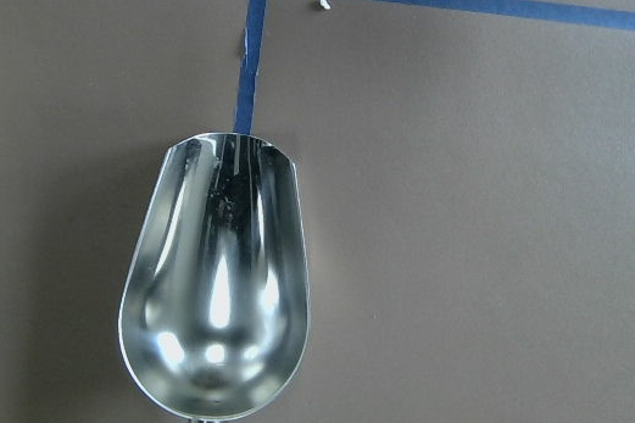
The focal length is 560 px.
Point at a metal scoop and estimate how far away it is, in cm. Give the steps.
Position in the image: (213, 316)
Edge pixels: (123, 295), (307, 295)
Apparent size = 307 - 123 = 184 px
Physical size ≈ 9.7 cm
Depth = focal length × physical size / apparent size = 560 × 9.7 / 184 = 29.5 cm
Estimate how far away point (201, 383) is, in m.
0.294
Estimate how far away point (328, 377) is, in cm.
32.9
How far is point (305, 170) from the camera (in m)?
0.324
